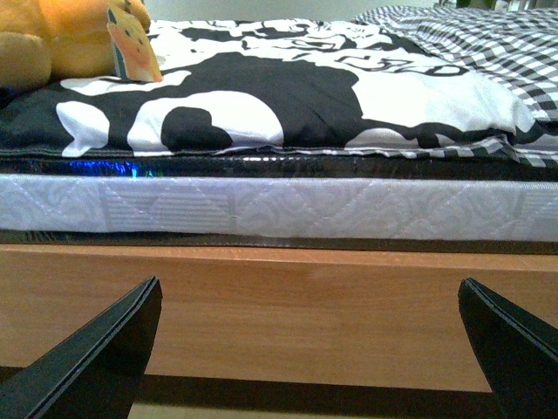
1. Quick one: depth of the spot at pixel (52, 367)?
0.064m.
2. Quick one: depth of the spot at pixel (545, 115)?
0.276m.
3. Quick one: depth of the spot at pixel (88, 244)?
0.317m.
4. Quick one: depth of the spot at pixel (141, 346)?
0.085m.
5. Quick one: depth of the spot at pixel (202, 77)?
0.335m.
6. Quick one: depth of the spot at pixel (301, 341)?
0.351m.
